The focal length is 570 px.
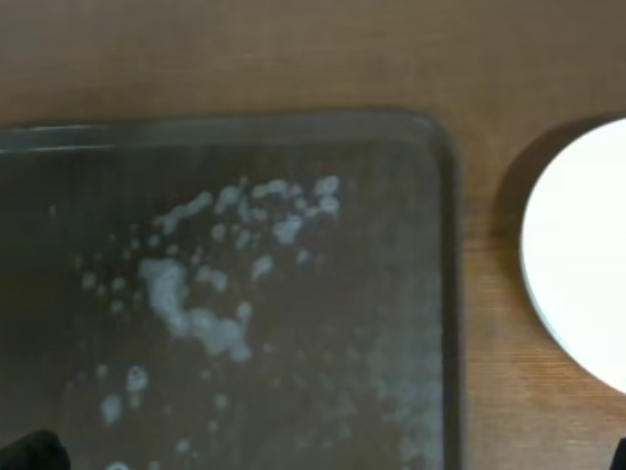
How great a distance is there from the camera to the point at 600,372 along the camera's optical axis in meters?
0.328

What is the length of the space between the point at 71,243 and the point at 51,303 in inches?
1.84

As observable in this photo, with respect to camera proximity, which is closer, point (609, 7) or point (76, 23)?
point (609, 7)

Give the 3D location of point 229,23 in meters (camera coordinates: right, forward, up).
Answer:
(-0.070, 0.494, 0.179)

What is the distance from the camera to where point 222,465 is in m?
0.354

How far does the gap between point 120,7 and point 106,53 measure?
50 mm

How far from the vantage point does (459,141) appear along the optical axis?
0.413m

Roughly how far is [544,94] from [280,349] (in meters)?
0.265

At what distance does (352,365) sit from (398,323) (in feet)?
0.132

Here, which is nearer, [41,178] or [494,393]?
[494,393]

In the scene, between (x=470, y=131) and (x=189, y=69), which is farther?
(x=189, y=69)

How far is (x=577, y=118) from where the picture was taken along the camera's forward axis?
403mm

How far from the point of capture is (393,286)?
14.89 inches

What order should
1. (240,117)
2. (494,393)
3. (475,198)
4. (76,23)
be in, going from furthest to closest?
(76,23) → (240,117) → (475,198) → (494,393)

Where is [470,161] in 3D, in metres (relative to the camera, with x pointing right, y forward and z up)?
(0.113, 0.405, 0.052)

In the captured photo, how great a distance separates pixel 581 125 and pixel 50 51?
0.447 meters

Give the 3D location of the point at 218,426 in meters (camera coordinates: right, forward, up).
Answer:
(-0.060, 0.364, -0.123)

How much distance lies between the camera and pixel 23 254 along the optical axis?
439 mm

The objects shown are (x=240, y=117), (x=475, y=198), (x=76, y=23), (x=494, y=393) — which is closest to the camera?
(x=494, y=393)

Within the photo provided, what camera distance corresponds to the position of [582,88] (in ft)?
1.351

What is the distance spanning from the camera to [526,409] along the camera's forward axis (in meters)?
0.337

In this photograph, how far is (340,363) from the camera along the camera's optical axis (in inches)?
14.37

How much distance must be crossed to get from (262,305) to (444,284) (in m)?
0.122
